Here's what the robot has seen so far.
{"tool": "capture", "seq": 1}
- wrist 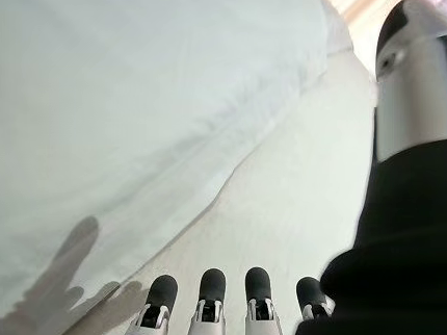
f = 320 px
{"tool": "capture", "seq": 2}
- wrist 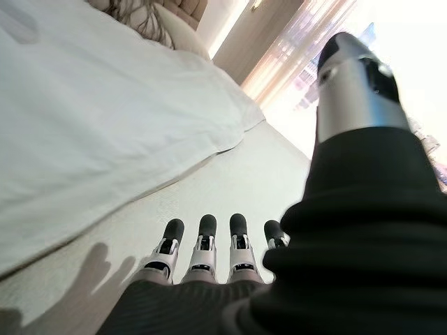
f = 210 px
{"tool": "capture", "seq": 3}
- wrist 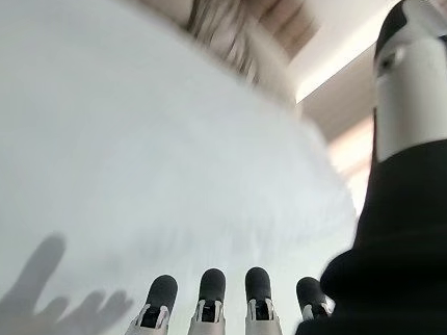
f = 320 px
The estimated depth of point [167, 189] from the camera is 0.364 m.
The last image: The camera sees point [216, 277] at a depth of 0.121 m.
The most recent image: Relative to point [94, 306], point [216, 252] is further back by 0.116 m.
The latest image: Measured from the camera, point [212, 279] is 0.120 m away.
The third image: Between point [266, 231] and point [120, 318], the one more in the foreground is point [120, 318].
